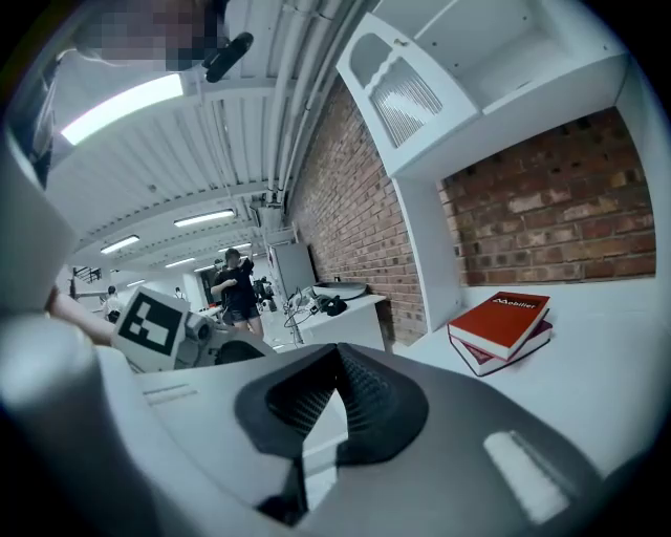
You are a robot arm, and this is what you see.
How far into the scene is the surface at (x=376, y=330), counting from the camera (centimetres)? 101.9
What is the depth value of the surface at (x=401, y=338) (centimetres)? 102.7
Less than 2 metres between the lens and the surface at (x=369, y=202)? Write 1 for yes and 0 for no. 1
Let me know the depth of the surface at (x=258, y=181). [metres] 2.679
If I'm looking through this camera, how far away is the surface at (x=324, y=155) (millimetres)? 1366
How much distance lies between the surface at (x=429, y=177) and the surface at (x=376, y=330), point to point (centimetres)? 93.1
